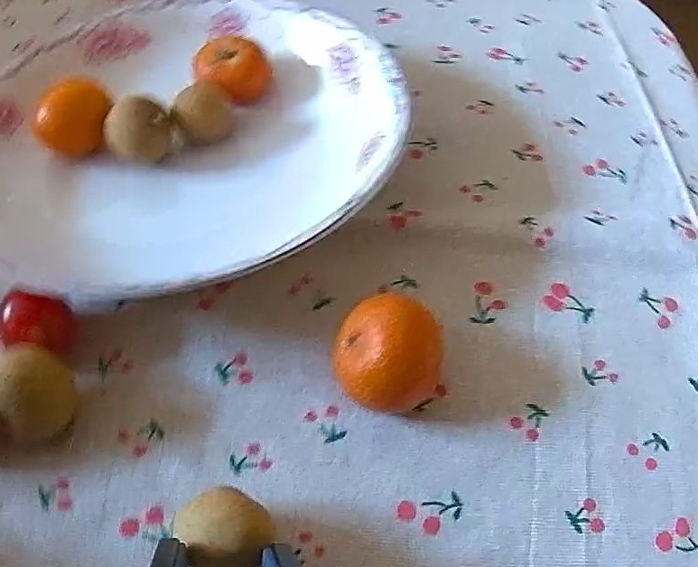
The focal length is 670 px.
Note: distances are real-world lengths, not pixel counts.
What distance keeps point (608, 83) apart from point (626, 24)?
0.236ft

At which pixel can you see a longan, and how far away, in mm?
(222, 531), 137 mm

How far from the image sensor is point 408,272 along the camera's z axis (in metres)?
0.24

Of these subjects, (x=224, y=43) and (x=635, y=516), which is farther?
(x=224, y=43)

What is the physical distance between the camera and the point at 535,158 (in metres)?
0.28

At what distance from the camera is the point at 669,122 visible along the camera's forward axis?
0.982 ft

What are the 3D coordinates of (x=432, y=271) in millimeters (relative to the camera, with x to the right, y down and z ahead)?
(30, -5, 240)

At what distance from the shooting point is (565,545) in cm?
18.0

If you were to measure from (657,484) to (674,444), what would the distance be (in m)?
0.02

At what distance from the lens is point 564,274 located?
24.0cm

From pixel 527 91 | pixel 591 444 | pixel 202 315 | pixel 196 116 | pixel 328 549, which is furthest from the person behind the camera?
pixel 527 91

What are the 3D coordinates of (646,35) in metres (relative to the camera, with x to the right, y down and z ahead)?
(0.177, -0.149, 0.349)

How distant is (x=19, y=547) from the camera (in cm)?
17.4

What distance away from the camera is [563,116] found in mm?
298

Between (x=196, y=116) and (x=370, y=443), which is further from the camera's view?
(x=196, y=116)

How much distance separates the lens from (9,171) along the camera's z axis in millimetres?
257

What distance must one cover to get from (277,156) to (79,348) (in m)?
0.11

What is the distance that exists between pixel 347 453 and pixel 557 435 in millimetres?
67
